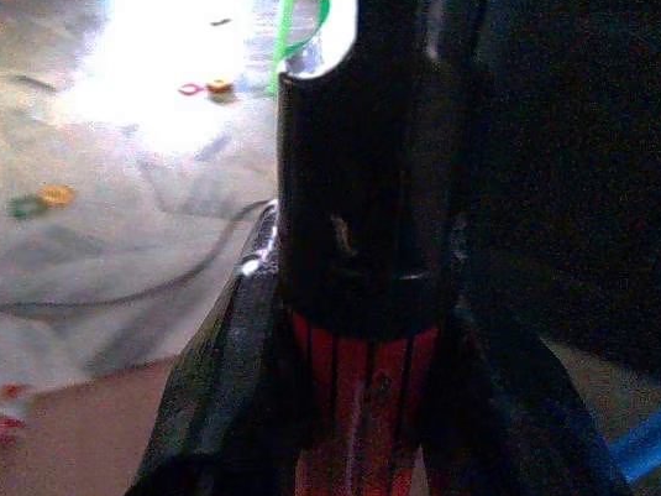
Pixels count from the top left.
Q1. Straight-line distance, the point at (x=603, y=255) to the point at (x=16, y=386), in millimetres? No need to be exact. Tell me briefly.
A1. 1029 mm

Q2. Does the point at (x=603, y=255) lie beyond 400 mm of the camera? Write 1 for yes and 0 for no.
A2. 1

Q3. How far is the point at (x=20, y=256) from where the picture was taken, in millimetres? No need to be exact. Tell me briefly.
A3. Depth: 1055 mm.

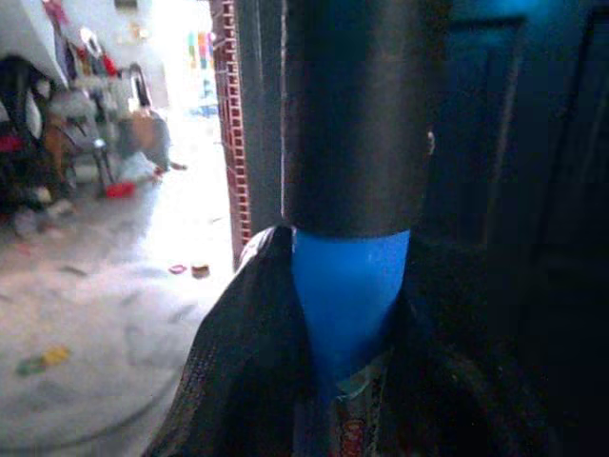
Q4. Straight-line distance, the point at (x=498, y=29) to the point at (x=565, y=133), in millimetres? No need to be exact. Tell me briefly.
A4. 179 mm

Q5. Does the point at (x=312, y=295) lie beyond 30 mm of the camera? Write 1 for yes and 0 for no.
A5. 1

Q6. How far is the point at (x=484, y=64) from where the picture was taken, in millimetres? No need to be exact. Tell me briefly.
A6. Depth: 578 mm.

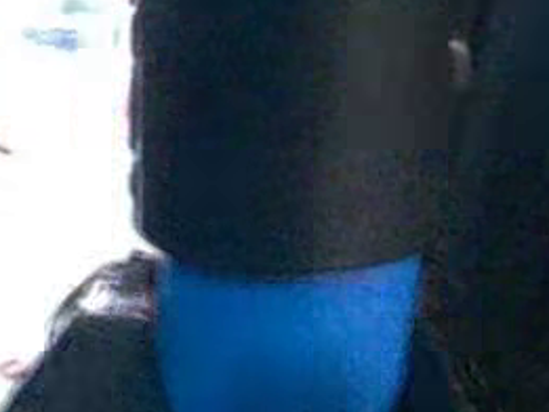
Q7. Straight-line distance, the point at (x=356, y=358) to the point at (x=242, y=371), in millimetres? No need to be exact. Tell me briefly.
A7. 9 mm

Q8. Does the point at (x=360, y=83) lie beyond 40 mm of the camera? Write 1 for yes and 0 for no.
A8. 1

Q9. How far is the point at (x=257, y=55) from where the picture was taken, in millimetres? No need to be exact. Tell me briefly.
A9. Depth: 60 mm.

